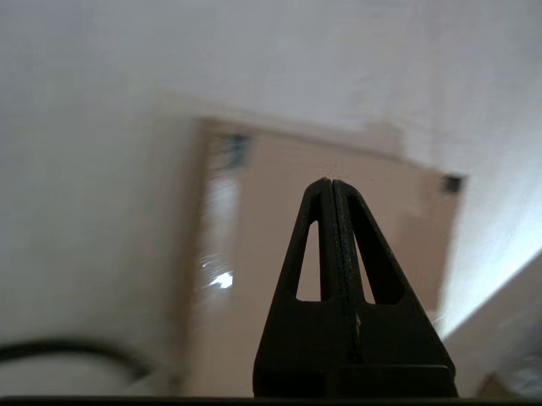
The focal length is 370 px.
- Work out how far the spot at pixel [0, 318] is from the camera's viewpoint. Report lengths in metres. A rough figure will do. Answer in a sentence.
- The spot at pixel [0, 318] has a depth from the camera of 0.49 m.
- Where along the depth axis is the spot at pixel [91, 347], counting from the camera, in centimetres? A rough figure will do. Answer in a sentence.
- The z-distance from the camera to the spot at pixel [91, 347] is 53 cm.
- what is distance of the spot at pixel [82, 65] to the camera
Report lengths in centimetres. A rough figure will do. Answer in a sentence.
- The spot at pixel [82, 65] sits 40 cm from the camera.
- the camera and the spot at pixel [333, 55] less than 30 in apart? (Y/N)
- Y.
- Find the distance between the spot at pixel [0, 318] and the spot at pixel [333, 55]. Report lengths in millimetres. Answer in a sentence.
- The distance from the spot at pixel [0, 318] to the spot at pixel [333, 55] is 539 mm.
